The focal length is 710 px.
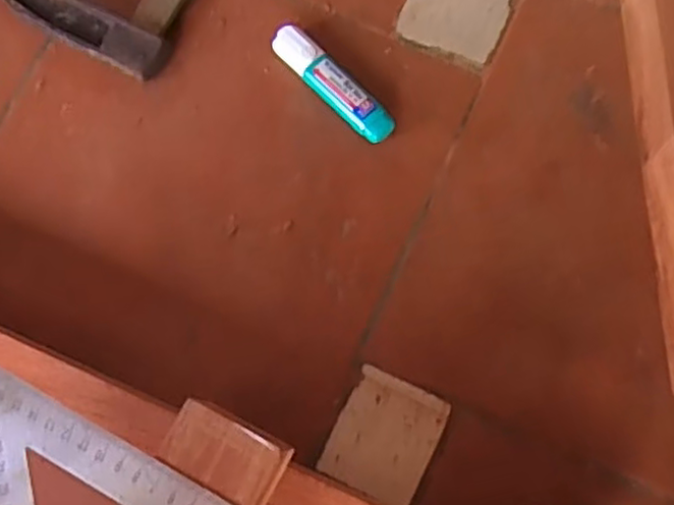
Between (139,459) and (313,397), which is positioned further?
(313,397)

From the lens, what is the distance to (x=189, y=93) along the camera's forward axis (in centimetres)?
50.3

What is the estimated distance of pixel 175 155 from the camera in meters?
0.493

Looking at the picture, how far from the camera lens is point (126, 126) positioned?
50.0 centimetres

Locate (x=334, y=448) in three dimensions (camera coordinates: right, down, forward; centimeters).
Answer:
(-0.2, 12.2, 43.9)

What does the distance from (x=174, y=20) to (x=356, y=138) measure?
0.531 feet

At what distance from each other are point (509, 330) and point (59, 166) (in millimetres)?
327

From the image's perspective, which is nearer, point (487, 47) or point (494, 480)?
point (494, 480)

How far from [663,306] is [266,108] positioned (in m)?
0.295

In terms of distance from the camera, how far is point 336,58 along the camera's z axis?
0.502m

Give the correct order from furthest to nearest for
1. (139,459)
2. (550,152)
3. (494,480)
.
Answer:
(550,152)
(494,480)
(139,459)

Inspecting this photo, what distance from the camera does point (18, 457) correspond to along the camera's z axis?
34.0cm

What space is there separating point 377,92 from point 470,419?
0.756 feet

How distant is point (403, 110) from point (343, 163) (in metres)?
0.057

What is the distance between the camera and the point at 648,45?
18.17 inches

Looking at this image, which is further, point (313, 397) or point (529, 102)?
point (529, 102)

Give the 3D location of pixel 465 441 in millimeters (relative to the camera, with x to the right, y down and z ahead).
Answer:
(80, 118, 440)

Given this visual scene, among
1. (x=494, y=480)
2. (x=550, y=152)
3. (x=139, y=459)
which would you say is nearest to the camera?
(x=139, y=459)

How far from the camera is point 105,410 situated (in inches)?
15.72

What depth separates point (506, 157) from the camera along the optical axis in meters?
0.485

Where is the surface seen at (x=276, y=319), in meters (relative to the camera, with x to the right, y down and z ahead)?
(-0.039, 0.043, 0.460)

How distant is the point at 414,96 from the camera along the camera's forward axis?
49.4 centimetres

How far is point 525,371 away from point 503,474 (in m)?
0.065
